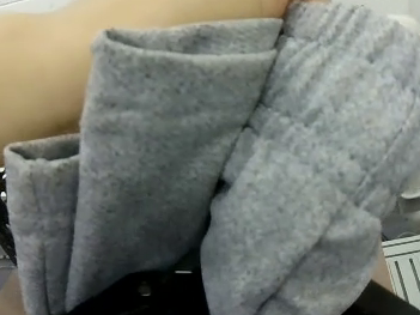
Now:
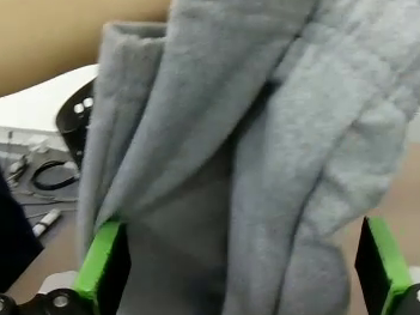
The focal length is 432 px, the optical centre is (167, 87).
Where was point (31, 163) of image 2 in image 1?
out of view
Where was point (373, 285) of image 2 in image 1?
on the gripper
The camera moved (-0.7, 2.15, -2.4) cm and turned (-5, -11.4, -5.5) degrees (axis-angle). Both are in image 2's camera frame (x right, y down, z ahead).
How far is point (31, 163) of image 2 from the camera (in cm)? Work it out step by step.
Same point in image 1: out of view, so can't triangulate
Depth by eye ≈ 255.8 cm
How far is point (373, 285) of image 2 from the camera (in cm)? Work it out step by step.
Same point in image 1: it moves with the camera, so can't triangulate
Depth by eye ≈ 10.8 cm
